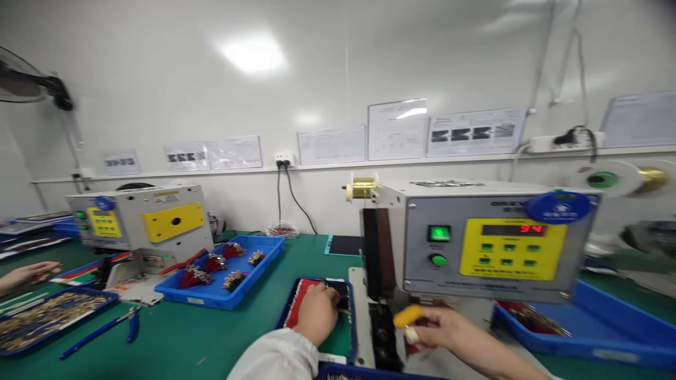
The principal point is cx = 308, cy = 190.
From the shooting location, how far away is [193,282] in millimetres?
502

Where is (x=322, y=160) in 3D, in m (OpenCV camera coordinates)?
(0.068, -0.186, 0.783)

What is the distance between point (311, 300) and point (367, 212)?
287mm

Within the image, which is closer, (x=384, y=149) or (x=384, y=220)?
(x=384, y=220)

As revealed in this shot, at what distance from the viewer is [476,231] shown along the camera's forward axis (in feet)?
0.68

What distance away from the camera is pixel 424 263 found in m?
0.23

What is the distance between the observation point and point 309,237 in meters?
0.86

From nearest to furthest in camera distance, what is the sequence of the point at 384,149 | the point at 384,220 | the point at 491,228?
the point at 491,228 < the point at 384,220 < the point at 384,149

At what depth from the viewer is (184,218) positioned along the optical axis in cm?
53.6

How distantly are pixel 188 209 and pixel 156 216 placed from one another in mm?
91

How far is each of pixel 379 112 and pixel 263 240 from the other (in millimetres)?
874

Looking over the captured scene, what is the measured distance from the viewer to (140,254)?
0.57m

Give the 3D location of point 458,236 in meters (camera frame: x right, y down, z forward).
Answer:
(0.192, 0.078, 0.213)

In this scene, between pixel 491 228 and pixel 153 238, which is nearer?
pixel 491 228

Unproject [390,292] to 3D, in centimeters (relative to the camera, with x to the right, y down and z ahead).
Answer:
(13.7, 22.6, 27.7)

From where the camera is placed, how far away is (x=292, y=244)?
76.1 centimetres

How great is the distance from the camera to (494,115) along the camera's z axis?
616 millimetres

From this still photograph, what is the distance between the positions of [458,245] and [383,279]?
0.451 ft

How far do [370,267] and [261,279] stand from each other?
16.10 inches

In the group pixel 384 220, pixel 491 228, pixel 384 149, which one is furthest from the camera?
pixel 384 149

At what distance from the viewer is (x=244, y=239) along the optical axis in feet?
2.53

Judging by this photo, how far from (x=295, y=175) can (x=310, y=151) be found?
173 millimetres
